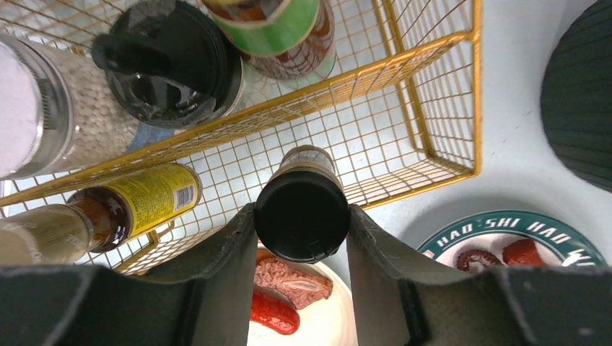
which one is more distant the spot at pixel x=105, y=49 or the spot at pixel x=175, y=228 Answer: The spot at pixel x=175, y=228
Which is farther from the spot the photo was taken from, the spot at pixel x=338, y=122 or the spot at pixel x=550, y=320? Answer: The spot at pixel x=338, y=122
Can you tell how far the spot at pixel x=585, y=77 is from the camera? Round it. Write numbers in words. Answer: Nine inches
